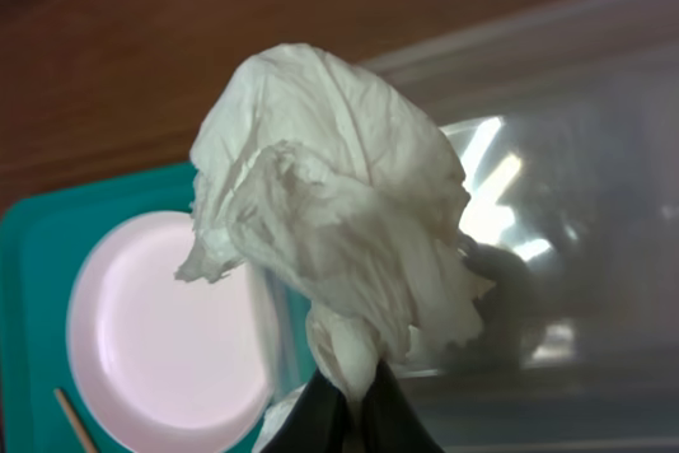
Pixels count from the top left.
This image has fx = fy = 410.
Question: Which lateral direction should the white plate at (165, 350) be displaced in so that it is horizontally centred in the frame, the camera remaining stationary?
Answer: right

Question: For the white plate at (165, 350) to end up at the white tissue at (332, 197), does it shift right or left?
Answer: right

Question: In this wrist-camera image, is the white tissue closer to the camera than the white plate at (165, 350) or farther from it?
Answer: closer

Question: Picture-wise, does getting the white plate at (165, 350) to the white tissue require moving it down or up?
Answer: up

